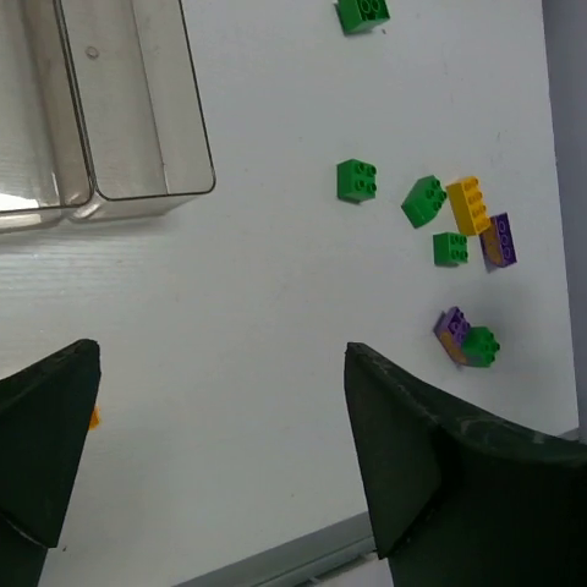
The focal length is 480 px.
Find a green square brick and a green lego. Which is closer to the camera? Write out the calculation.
Green square brick: pixel (450, 245), depth ~ 51.6 cm
Green lego: pixel (356, 174), depth ~ 43.8 cm
Depths: 43.8 < 51.6
Closer to the camera: green lego
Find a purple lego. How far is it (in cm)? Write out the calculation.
Position in the image: (497, 243)
Edges: (492, 216), (501, 267)
Size in the image = sqrt((501 - 492)**2 + (267 - 216)**2) = 52 px
Real size ~ 6.1 cm
Distance from the camera = focal length * real size / size in the image = 480 * 6.1 / 52 = 56.3 cm
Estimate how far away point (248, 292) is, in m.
0.39
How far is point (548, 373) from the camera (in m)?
0.66
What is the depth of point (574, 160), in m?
0.75
